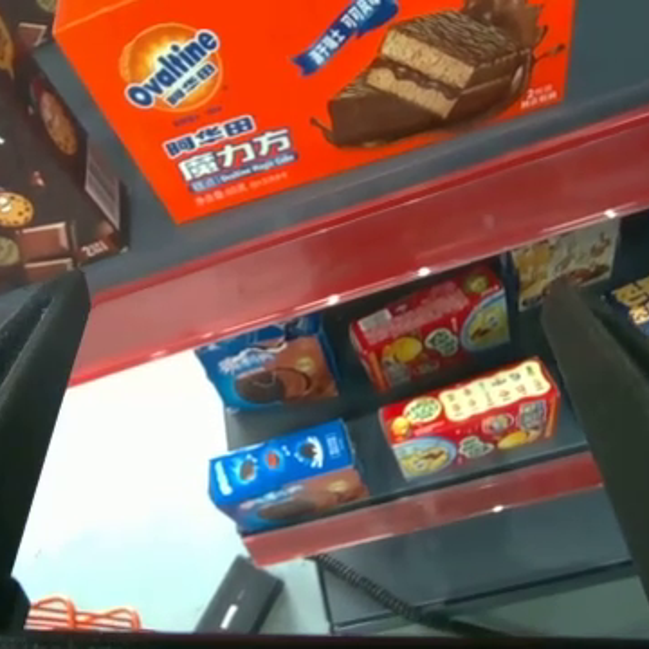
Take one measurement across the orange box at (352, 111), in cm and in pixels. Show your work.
Actual span ~ 15.1 cm
Edges: (103, 111), (523, 111)
Span in the image = 523 - 103 = 420 px
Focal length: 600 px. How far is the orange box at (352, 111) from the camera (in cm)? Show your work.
Distance = focal length * actual span / span in the image = 600 * 15.1 / 420 = 21.6 cm
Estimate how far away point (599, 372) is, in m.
0.11
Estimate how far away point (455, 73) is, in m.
0.20
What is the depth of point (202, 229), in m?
0.24
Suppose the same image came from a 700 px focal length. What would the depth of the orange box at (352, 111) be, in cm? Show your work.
Distance = focal length * actual span / span in the image = 700 * 15.1 / 420 = 25.2 cm
